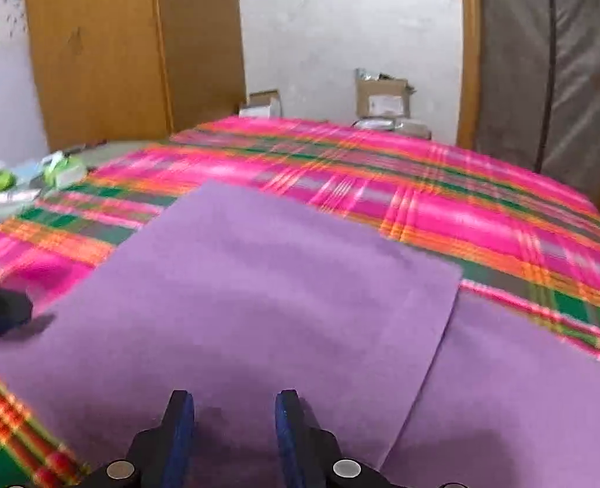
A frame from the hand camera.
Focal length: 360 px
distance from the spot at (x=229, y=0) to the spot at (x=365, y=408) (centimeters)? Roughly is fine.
168
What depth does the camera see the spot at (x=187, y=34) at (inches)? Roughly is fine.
45
